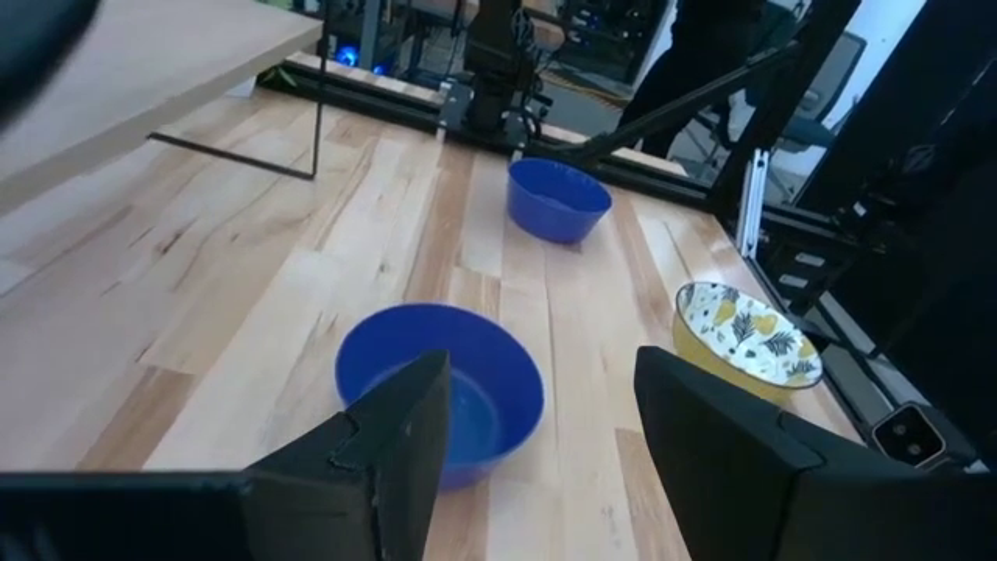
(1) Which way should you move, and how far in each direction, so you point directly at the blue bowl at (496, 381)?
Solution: left 1.5 cm / down 11.8 cm
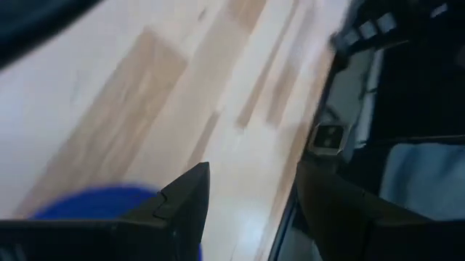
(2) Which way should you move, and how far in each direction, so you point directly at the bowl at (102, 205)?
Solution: left 10.9 cm / down 5.5 cm
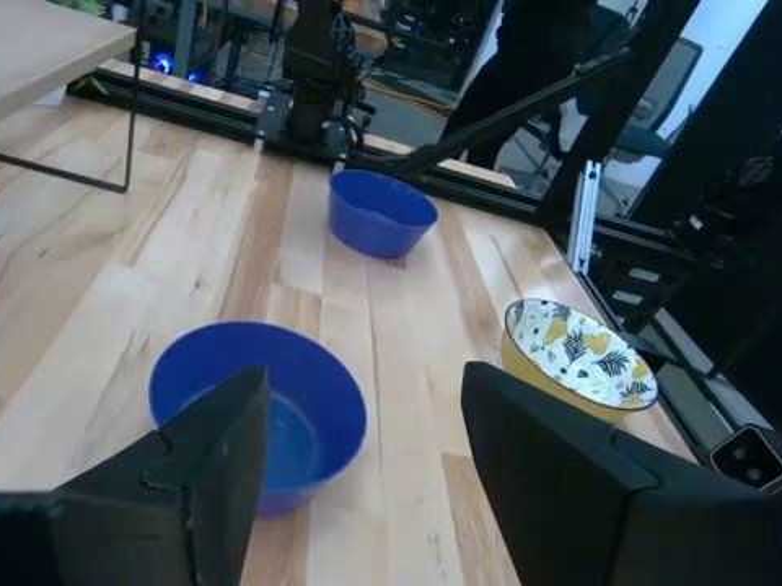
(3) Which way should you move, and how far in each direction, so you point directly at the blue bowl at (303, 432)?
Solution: left 2.3 cm / down 13.8 cm
